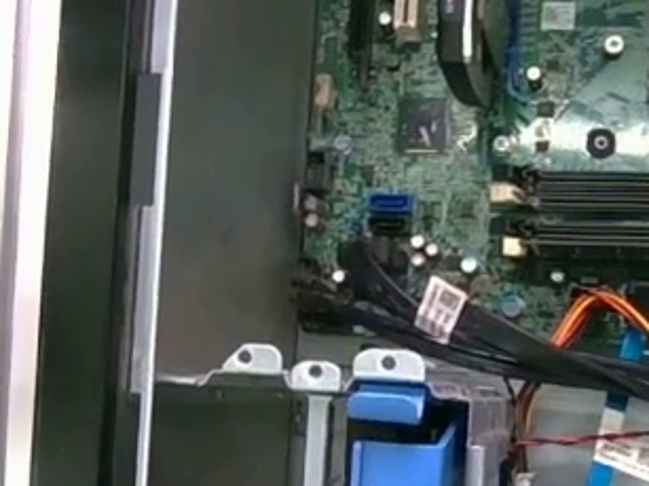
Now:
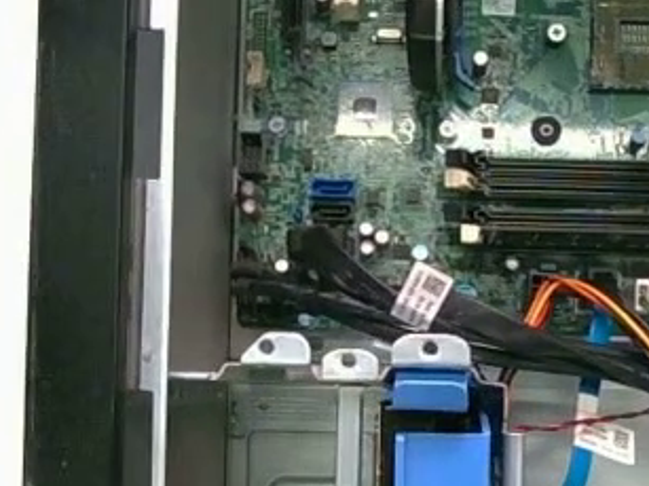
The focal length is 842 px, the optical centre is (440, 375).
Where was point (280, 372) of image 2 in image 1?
[255, 381]
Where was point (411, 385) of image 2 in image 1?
[364, 397]
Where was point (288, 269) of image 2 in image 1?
[343, 279]
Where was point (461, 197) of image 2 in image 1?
[509, 210]
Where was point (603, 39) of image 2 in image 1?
out of view
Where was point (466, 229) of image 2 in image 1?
[508, 242]
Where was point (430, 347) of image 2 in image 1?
[388, 362]
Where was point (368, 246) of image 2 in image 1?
[419, 258]
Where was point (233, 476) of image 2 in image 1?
[296, 471]
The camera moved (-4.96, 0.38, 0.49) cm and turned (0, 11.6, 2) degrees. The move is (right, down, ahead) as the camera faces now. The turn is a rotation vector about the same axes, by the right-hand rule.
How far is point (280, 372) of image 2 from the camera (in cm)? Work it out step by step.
In image 1: (255, 381)
Lens distortion: small
Corrected for the turn = (255, 381) rotated by (0, -11.6, -2) degrees = (66, 391)
Parallax in x = 66 - 280 = -214 px
Pixels from centre = 66 - 440 = -374 px
Depth = (focal length * move right - pixels from centre * move ahead) / parallax = (842 * (-4.96) - (-374) * 0.49) / (-214) = (-4176.32 - (-183.26)) / (-214) = -3993.06 / (-214) = 18.7 cm
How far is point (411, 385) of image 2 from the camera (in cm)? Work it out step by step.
In image 1: (364, 397)
Lens distortion: small
Corrected for the turn = (364, 397) rotated by (0, -11.6, -2) degrees = (187, 404)
Parallax in x = 187 - 411 = -224 px
Pixels from centre = 187 - 440 = -253 px
Depth = (focal length * move right - pixels from centre * move ahead) / parallax = (842 * (-4.96) - (-253) * 0.49) / (-224) = (-4176.32 - (-123.97)) / (-224) = -4052.35 / (-224) = 18.1 cm
